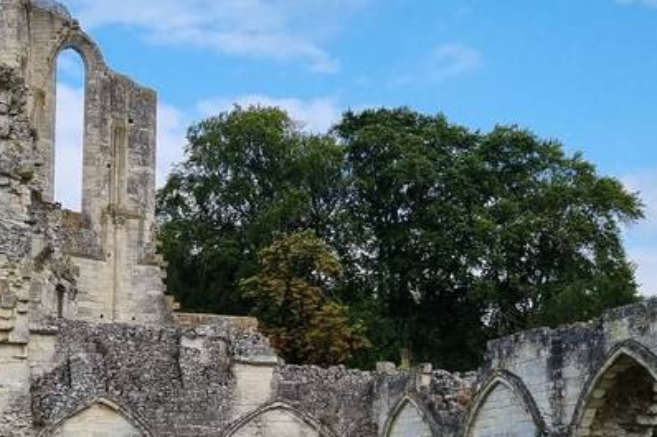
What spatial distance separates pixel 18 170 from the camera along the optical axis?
20863mm

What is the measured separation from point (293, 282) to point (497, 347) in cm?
1548

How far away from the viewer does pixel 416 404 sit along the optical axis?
2048cm

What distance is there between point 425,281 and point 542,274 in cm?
349

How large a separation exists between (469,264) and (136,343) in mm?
20007

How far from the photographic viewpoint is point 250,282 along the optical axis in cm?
3552

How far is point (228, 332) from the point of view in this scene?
2121 cm

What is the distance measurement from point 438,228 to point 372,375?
17.5 meters

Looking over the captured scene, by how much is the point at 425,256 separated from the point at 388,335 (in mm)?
2990

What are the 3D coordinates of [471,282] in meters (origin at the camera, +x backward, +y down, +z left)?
(-38.92, 1.89, -4.12)

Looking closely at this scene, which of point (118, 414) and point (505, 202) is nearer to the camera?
point (118, 414)

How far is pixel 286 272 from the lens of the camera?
3495cm

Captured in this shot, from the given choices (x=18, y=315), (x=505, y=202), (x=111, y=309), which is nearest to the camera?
(x=18, y=315)

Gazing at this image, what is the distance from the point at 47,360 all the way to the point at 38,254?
73.2 inches

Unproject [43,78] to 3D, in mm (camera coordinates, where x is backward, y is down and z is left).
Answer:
(-33550, -3611, 7299)

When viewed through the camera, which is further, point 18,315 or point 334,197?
point 334,197

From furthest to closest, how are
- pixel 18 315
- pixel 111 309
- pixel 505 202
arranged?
pixel 505 202, pixel 111 309, pixel 18 315

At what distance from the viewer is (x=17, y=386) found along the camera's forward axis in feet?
63.6

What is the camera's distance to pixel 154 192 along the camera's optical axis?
3424cm

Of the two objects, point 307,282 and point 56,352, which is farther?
point 307,282

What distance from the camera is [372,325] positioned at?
124ft

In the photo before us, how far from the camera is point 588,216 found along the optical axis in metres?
38.5

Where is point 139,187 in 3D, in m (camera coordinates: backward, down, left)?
(-34.05, -0.82, 4.90)
